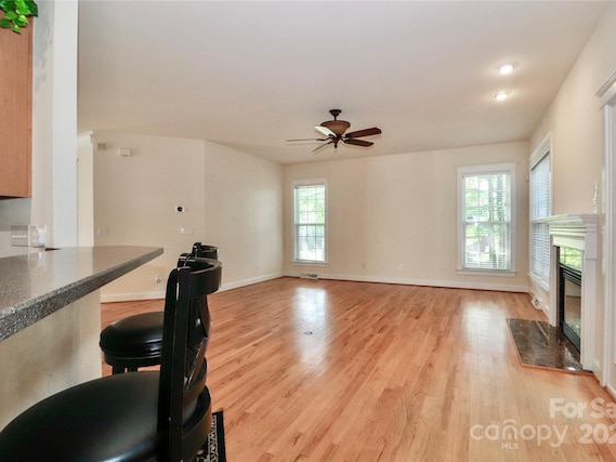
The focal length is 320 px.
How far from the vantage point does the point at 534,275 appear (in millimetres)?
4861

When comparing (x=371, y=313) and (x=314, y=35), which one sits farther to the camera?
(x=371, y=313)

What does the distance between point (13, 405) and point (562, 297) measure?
14.4 feet

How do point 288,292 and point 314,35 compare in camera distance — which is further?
point 288,292

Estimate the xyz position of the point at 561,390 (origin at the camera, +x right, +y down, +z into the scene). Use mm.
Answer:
(1769, 1111, 2220)

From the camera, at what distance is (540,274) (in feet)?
14.8

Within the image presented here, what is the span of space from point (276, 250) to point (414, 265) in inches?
118

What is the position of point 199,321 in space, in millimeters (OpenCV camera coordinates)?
(-264, 222, 798)

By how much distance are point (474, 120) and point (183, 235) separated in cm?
474

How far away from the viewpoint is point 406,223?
253 inches

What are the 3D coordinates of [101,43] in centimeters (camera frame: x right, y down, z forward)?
(-165, -150, 263)

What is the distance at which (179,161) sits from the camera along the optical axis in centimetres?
540

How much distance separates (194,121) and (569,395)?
487 centimetres

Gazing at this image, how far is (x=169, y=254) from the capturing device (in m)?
5.31

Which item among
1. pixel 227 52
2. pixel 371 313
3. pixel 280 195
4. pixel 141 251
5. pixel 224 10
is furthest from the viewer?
pixel 280 195

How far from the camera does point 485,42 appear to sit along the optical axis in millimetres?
2547

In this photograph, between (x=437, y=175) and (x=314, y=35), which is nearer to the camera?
(x=314, y=35)

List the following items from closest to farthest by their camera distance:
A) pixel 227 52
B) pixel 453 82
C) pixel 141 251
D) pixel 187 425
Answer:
pixel 187 425
pixel 141 251
pixel 227 52
pixel 453 82

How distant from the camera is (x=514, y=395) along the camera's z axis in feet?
7.07

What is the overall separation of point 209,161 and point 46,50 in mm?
4028

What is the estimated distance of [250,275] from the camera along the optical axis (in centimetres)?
650

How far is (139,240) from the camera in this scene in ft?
16.8

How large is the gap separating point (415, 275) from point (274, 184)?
360cm
